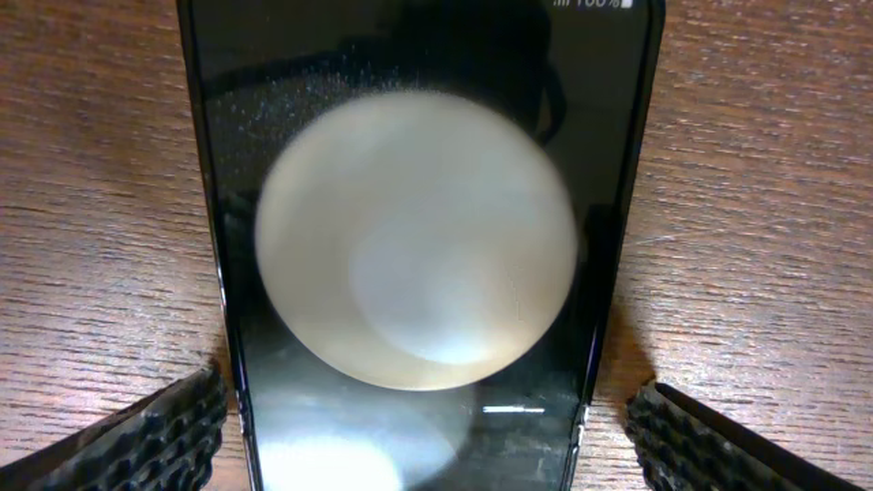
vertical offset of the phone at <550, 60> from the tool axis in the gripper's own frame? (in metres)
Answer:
up: 0.068 m
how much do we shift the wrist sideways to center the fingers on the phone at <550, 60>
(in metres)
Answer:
right: 0.019 m
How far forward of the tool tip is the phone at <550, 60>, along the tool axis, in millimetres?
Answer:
7 mm
